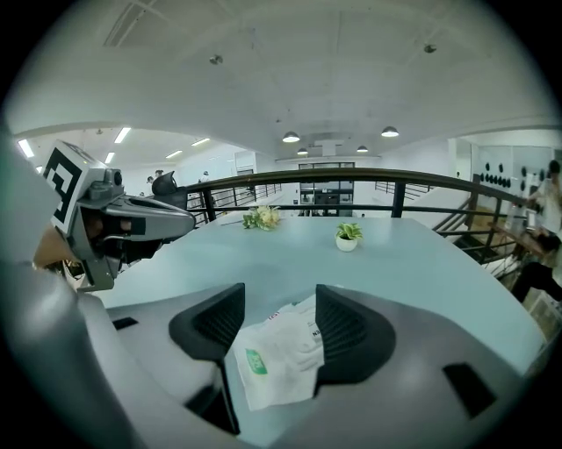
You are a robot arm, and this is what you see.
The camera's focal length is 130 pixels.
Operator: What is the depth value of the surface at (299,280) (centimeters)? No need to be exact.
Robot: 28 centimeters
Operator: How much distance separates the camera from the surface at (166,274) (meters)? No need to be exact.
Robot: 0.30 meters
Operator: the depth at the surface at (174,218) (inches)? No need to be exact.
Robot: 5 inches
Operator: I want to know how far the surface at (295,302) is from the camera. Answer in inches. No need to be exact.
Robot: 7 inches
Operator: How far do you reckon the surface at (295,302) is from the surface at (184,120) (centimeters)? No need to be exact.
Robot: 346 centimeters
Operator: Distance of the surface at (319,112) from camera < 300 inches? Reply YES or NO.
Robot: YES
